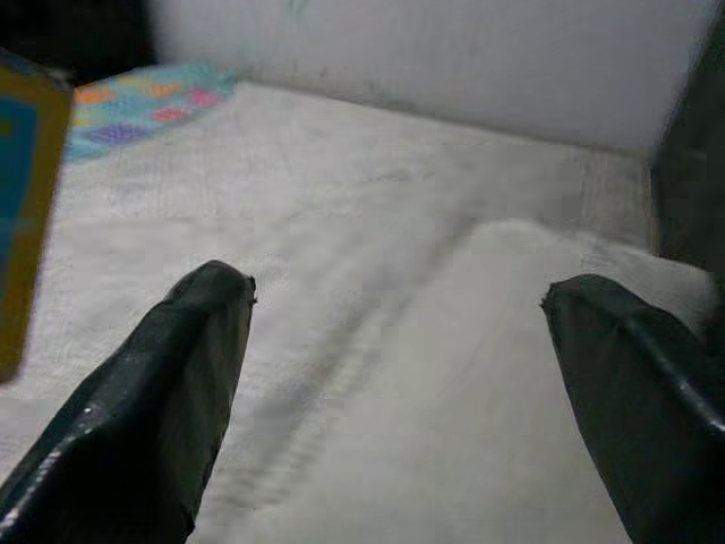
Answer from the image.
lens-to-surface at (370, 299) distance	731 mm
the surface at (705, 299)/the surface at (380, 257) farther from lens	the surface at (380, 257)
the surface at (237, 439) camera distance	522 mm
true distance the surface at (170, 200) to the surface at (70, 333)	389 mm
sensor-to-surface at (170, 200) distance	951 mm
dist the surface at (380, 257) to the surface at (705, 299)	465 mm
